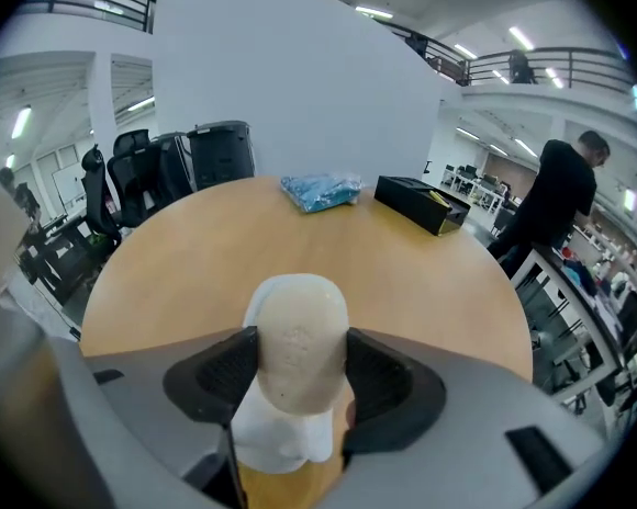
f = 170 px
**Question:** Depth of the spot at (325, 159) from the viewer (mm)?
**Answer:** approximately 1885 mm

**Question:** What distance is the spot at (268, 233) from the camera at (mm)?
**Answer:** approximately 318 mm

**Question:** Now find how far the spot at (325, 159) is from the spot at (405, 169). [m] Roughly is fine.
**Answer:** approximately 1.15 m

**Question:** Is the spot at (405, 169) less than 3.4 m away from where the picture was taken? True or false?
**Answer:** true

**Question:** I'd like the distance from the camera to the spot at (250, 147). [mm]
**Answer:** approximately 1484 mm

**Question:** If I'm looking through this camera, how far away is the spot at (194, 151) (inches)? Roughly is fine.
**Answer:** approximately 46 in

